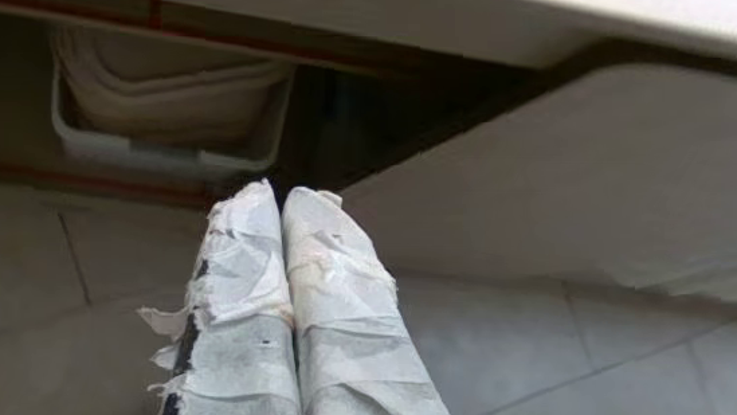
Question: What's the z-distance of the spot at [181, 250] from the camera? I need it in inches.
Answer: Around 46.1in

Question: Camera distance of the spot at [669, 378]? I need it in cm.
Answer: Around 136.6cm

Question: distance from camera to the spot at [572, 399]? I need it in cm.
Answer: Around 130.2cm

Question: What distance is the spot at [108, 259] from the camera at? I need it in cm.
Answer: Around 113.6cm

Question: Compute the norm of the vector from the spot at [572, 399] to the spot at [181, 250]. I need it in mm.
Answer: Around 601mm

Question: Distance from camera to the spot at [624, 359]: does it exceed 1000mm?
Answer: Yep

